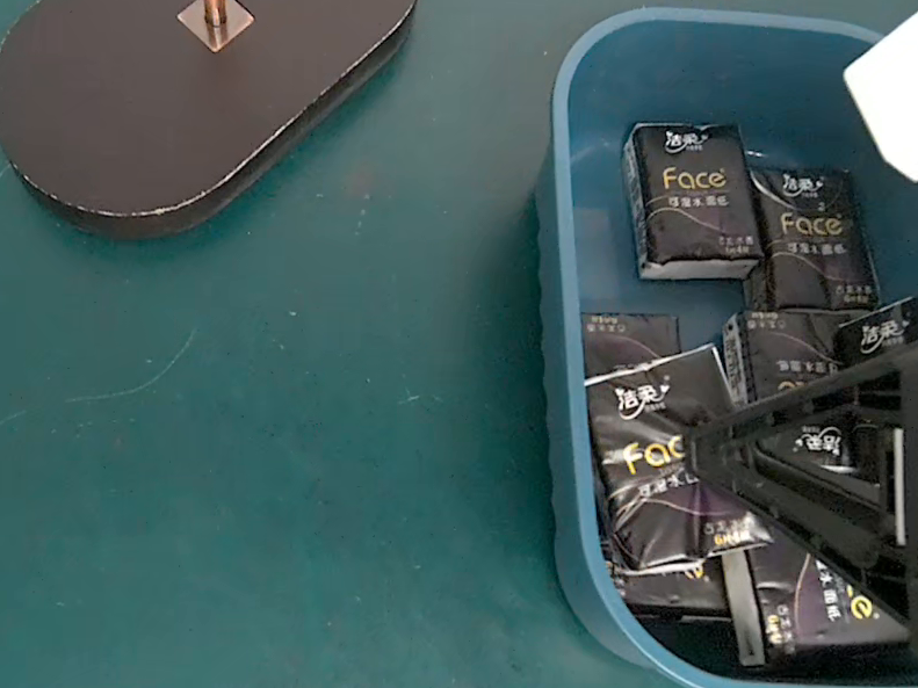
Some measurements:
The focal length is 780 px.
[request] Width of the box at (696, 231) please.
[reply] The box at (696, 231): about 5.0 cm.
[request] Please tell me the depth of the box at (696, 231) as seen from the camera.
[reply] I'd estimate 31.8 cm.
